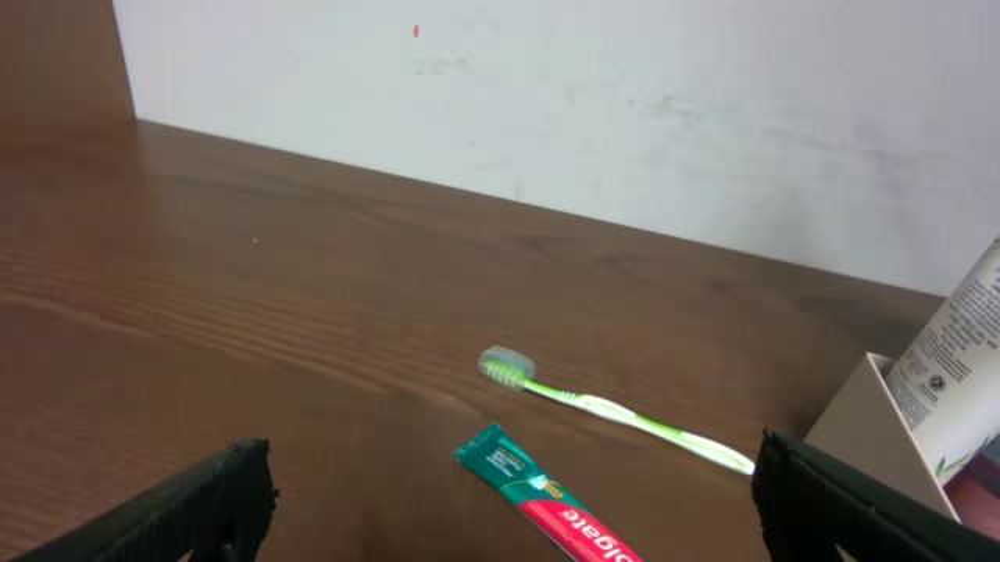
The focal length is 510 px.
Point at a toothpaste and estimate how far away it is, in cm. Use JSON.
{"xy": [491, 455], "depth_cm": 29.1}
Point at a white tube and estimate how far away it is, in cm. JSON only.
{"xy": [942, 381], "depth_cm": 24.2}
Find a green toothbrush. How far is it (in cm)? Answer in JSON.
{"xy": [505, 366], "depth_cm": 35.5}
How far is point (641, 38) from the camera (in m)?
0.516
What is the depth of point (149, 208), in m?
0.474
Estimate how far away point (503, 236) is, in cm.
54.6
